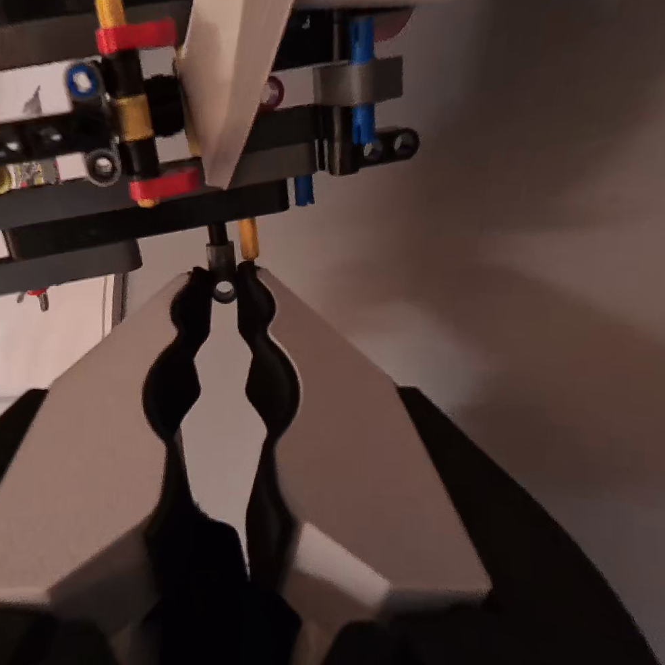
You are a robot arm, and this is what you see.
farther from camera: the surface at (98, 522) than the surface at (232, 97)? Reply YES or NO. NO.
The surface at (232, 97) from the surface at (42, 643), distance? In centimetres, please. Roughly 10 cm.
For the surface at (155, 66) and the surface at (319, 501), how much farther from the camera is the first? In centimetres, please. Roughly 20 cm.
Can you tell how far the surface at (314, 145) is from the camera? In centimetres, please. Roughly 14 cm.
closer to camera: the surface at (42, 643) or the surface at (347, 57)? The surface at (42, 643).
